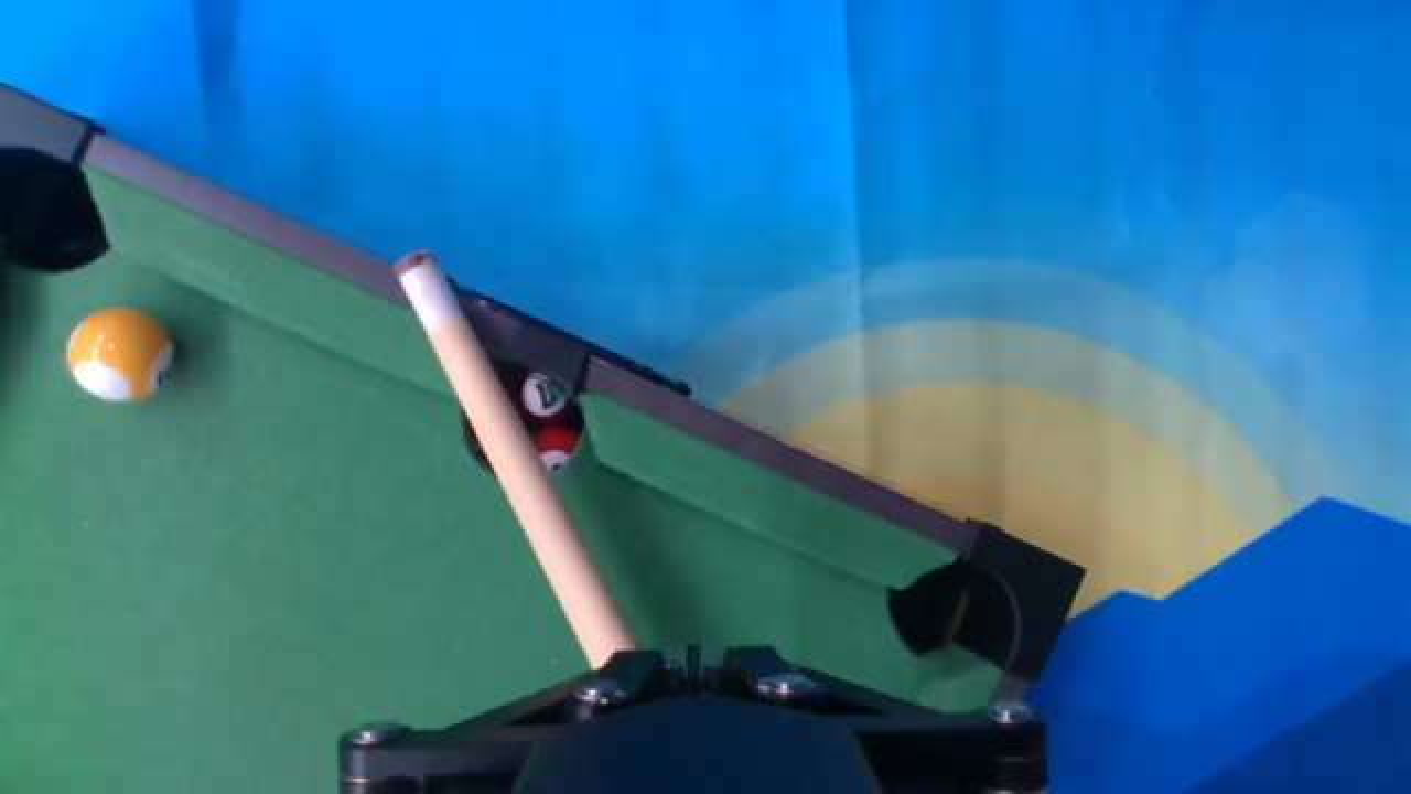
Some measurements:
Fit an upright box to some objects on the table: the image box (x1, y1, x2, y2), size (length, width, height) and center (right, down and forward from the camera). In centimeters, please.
1. yellow striped billiard ball: [66, 309, 174, 404]; [2.4, 2.3, 2.2]; [-15.9, -1.2, 27.8] cm

